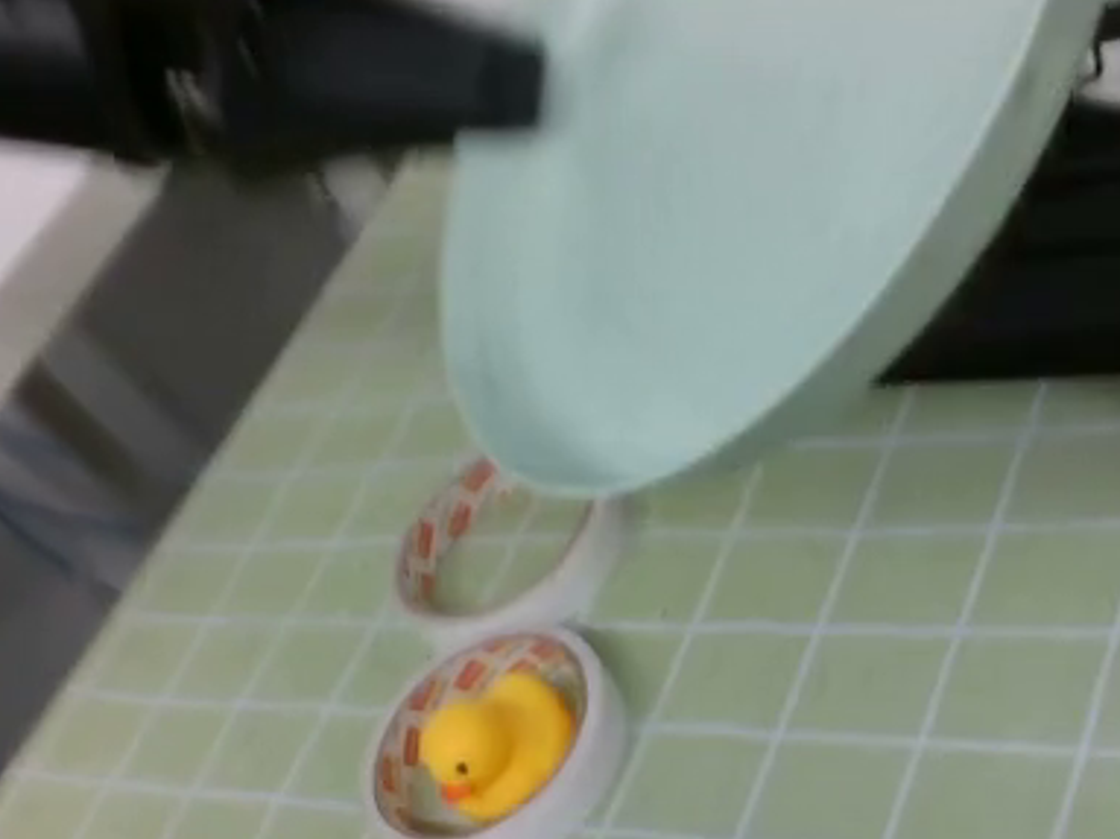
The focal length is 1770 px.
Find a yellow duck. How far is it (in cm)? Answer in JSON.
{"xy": [492, 749], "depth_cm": 55.7}
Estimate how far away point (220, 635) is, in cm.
70.9
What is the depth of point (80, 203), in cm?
84.5
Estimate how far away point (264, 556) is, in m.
0.727
